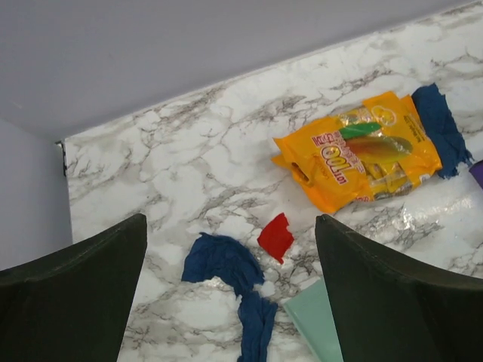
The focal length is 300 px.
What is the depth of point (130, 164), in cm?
50.9
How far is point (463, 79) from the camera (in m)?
0.45
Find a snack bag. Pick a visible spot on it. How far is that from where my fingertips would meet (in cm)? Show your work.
Where the fingertips would meet: pixel (230, 221), depth ≈ 14.9 cm
Snack bag: pixel (371, 152), depth ≈ 38.5 cm
Forward = object depth − fingertip depth = 38.5 − 14.9 = 23.6 cm
Right of the fingertips ≈ 17.4 cm
Down from the fingertips ≈ -6.0 cm
Distance = √(forward² + right² + down²) = √(23.6² + 17.4² + (-6.0)²) = 29.9 cm
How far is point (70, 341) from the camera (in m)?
0.08
